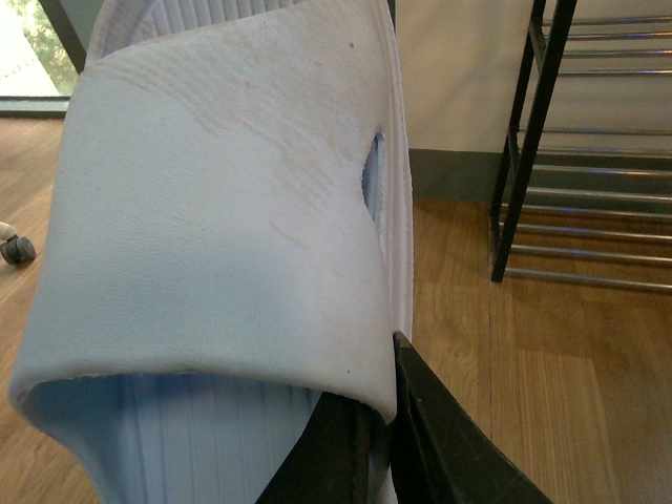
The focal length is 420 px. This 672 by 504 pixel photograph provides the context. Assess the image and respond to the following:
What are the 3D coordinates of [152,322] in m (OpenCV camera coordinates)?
(-0.028, 0.010, 0.063)

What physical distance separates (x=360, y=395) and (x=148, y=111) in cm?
6.4

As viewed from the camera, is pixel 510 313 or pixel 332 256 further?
pixel 510 313

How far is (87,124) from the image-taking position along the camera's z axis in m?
0.08

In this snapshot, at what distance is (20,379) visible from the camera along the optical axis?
0.229 ft

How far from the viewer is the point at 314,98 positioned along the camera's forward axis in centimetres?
8.2

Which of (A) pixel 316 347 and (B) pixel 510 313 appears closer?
(A) pixel 316 347

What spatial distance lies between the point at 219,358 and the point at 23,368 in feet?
0.12

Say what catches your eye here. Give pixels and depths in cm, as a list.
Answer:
- wooden floor [546,368]: 57.5 cm

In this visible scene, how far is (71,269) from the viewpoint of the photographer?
6.9 centimetres

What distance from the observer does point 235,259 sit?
6.6cm

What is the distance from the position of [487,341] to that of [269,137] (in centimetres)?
60.2

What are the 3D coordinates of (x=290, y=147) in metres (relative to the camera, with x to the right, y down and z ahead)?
(-0.008, -0.020, 0.076)

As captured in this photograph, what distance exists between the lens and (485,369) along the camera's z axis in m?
0.58

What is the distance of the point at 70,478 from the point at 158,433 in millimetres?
570

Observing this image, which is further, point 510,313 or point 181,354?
point 510,313

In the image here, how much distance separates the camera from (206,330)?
62 mm

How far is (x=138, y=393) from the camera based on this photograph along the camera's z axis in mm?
108
